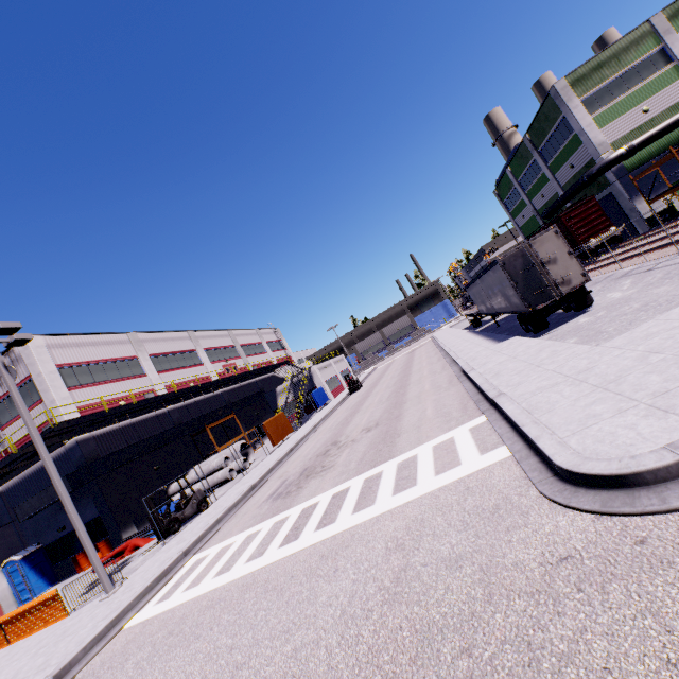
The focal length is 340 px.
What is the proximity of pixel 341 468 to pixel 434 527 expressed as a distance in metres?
6.64

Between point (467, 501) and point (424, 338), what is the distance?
63.0 metres

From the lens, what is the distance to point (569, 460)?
4.72 meters

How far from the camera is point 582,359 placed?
27.0ft

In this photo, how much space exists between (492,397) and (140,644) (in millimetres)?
9960

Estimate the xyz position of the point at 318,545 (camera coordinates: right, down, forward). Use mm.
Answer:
(-434, 4333, 7129)

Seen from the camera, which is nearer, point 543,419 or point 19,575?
point 543,419

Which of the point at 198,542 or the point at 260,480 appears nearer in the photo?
the point at 198,542

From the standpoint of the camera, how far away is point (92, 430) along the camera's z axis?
896 inches

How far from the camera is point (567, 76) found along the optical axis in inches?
1155

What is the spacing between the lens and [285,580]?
21.3ft

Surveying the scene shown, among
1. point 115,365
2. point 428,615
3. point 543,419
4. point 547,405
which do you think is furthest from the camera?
point 115,365

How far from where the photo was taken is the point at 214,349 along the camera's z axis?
4091 cm

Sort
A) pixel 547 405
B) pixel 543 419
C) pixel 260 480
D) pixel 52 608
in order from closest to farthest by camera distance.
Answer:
pixel 543 419 < pixel 547 405 < pixel 52 608 < pixel 260 480

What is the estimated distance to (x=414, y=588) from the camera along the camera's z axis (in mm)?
4465

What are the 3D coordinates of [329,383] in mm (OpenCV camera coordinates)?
(-1362, 5949, 45875)

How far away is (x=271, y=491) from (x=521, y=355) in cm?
1115

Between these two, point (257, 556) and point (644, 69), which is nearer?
point (257, 556)

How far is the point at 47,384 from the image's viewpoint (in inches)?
862

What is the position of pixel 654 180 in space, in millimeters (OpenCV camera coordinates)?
(24699, -12453, 26656)

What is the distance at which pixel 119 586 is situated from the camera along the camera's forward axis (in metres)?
11.6

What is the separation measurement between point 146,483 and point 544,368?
1041 inches

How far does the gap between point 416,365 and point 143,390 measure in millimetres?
23284
